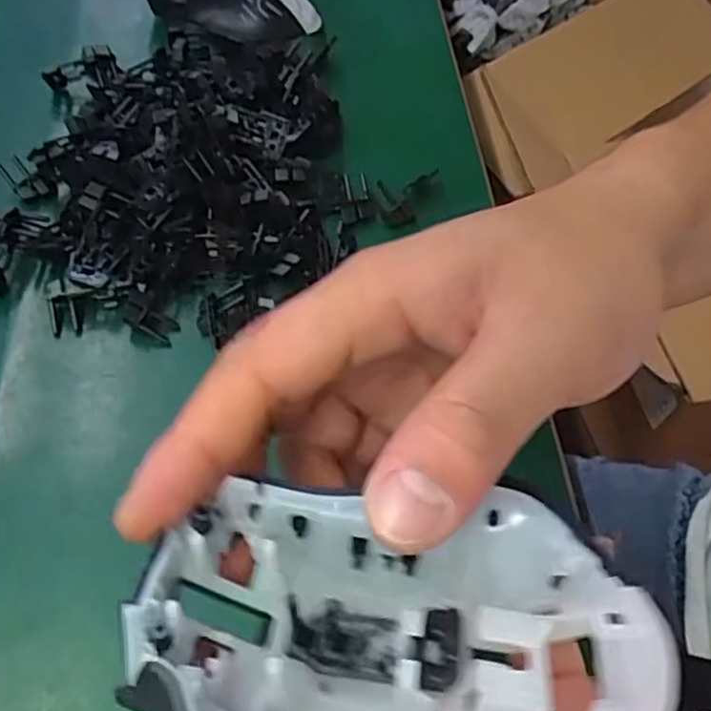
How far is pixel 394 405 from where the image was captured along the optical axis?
23.8 centimetres

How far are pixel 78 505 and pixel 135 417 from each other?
1.80 inches

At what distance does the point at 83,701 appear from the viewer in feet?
0.844

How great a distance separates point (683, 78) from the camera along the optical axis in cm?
122.8

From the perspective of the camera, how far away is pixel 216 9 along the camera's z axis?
0.449 meters

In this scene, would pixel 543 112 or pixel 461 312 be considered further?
pixel 543 112

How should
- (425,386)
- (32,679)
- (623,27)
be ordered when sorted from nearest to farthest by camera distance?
1. (425,386)
2. (32,679)
3. (623,27)

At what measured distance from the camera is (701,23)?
3.841 ft

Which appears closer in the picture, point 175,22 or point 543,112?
point 175,22

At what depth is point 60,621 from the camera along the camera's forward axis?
27.2 centimetres

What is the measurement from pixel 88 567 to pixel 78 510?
2.5 centimetres

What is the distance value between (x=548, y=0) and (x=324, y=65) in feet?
2.582

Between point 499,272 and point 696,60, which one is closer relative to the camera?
point 499,272

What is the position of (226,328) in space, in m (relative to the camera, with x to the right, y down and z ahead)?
(-0.060, -0.012, 0.341)

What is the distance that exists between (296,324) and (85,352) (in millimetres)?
187

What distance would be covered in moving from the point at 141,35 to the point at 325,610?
1.385 feet

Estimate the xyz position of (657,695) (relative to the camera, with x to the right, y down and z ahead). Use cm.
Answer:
(6.3, 7.1, 15.5)

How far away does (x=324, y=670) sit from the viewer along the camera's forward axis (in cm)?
17.9

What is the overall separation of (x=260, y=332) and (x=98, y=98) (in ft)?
0.948

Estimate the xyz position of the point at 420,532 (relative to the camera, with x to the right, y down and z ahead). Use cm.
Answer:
(1.5, 4.0, 16.6)

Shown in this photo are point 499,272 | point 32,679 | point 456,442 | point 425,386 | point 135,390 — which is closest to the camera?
point 456,442

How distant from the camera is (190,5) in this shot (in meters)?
0.451

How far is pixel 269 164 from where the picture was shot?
40.5 cm
